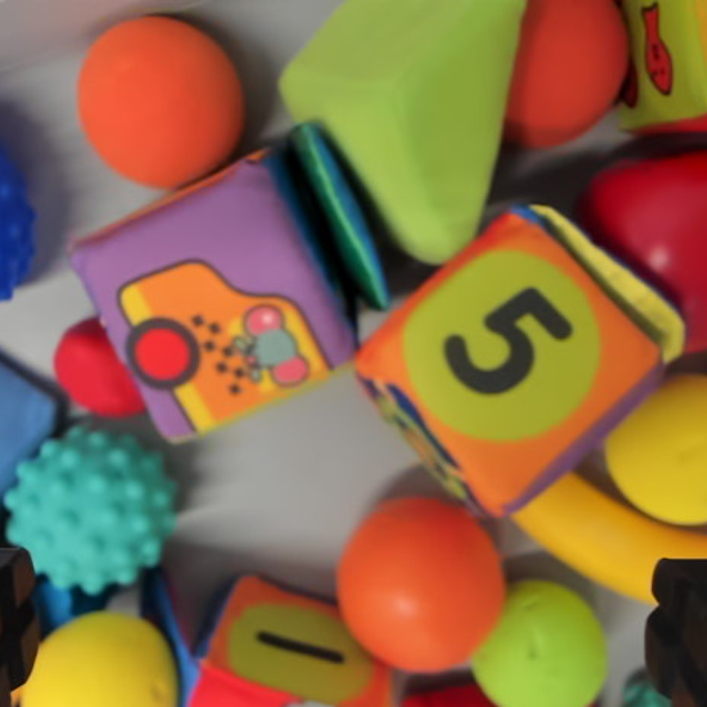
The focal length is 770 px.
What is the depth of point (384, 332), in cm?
26.0
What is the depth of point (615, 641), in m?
0.387
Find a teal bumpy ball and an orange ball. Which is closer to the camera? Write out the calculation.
Teal bumpy ball: pixel (91, 504), depth ≈ 30.7 cm
Orange ball: pixel (159, 84), depth ≈ 26.7 cm
Comparison: 26.7 < 30.7
Closer: orange ball
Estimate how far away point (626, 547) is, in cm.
33.3
